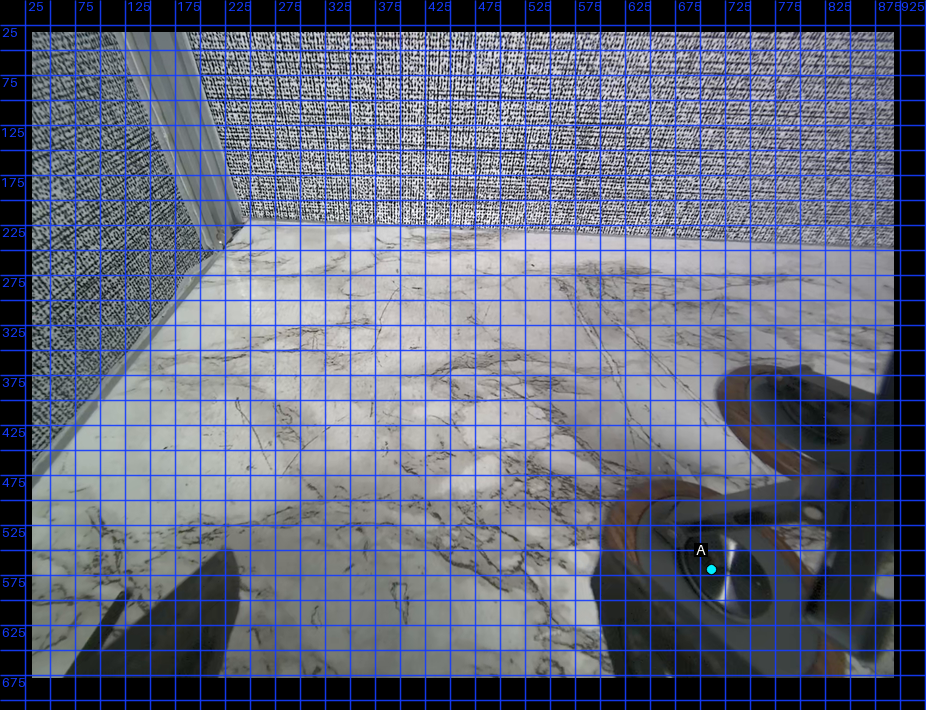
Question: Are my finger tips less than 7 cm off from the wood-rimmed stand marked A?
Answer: no

